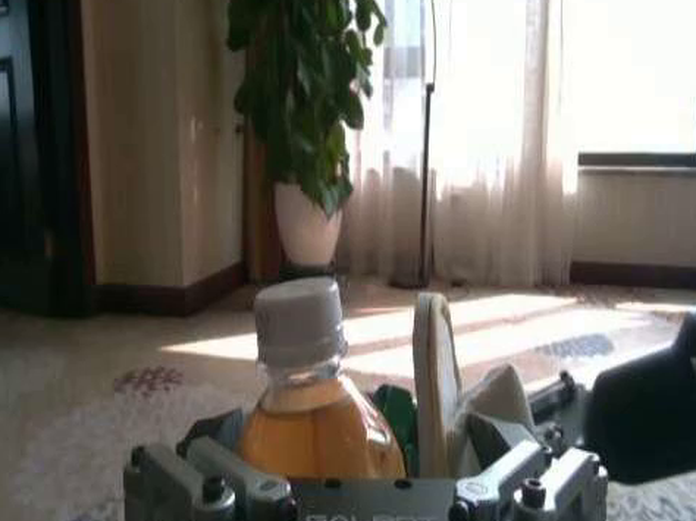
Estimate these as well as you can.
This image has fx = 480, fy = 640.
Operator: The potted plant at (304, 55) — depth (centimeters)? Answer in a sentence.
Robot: The potted plant at (304, 55) is at a depth of 193.9 cm.
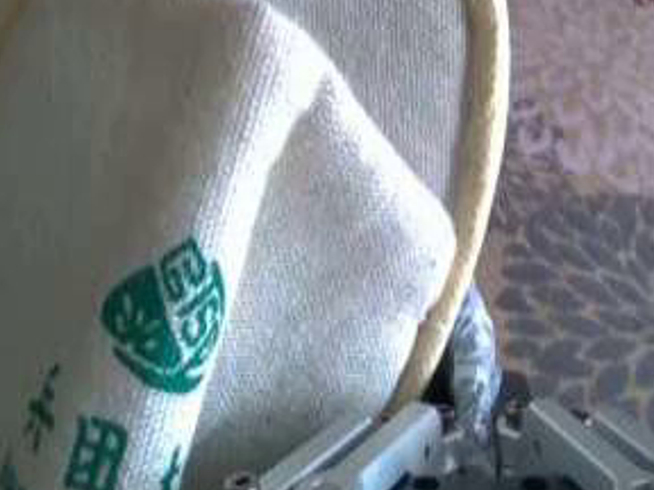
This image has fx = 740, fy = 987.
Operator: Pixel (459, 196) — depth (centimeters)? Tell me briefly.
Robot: Pixel (459, 196) is at a depth of 16.4 cm.
